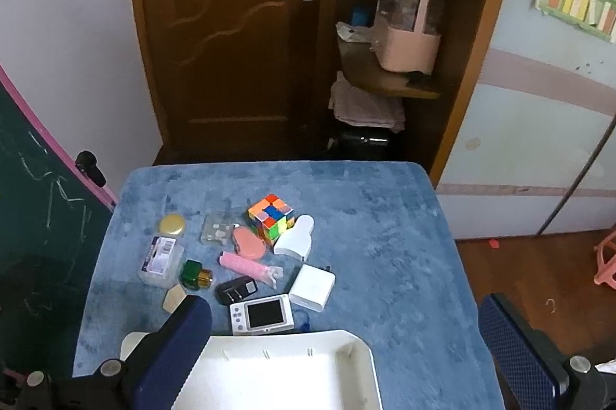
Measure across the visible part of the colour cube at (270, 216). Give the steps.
Actual size ≈ 6.4 cm
Edge pixels: (257, 203), (284, 230)
Size in pixels = √((284 - 257)² + (230 - 203)²) = 38 px
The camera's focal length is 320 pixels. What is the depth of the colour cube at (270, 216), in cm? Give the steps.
Depth = focal length · actual size / size in pixels = 320 · 6.4 / 38 = 53.9 cm
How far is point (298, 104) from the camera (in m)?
1.501
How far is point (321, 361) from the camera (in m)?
0.403
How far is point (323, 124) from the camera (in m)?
1.562
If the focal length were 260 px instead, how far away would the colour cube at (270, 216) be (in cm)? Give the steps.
Depth = focal length · actual size / size in pixels = 260 · 6.4 / 38 = 43.8 cm
